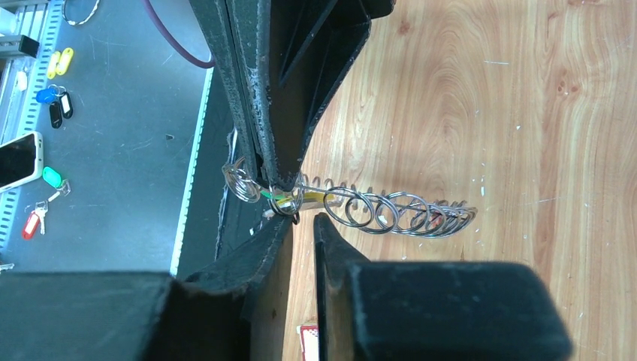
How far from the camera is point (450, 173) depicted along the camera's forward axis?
32.4 cm

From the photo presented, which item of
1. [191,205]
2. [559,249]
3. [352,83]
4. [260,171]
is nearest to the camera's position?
[260,171]

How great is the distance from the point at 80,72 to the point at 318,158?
1.475 feet

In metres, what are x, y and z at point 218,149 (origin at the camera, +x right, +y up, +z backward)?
(-0.125, 0.038, -0.415)

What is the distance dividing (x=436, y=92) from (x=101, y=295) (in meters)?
0.358

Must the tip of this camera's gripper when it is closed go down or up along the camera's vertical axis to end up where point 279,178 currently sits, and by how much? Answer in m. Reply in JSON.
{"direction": "up", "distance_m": 0.018}

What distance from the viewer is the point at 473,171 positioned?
318 mm

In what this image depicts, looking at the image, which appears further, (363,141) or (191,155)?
(191,155)

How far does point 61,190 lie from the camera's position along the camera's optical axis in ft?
1.644

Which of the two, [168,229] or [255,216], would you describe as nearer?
[255,216]

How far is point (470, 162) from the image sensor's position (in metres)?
0.320

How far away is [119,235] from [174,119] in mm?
180

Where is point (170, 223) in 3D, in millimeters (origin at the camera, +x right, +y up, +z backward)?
(-192, -59, -424)

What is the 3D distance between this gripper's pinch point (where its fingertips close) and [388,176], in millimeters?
213

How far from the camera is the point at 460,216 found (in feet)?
0.995

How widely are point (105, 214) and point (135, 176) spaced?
2.94 inches

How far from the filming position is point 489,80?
32.5 cm

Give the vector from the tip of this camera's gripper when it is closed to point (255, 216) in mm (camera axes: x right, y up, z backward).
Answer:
(-67, -28, -240)

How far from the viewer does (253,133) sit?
4.33 inches

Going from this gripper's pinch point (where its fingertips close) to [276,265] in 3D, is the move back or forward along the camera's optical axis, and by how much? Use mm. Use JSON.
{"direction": "back", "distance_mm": 48}

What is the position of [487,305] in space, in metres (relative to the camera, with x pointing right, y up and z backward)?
(0.017, -0.012, -0.031)

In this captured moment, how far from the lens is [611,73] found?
0.292 metres

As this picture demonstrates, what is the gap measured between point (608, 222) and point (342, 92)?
0.921 ft

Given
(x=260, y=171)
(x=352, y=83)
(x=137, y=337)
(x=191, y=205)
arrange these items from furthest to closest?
(x=191, y=205)
(x=352, y=83)
(x=260, y=171)
(x=137, y=337)

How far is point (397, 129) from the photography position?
348mm

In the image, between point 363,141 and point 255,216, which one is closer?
point 363,141

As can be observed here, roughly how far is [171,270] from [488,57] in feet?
1.459
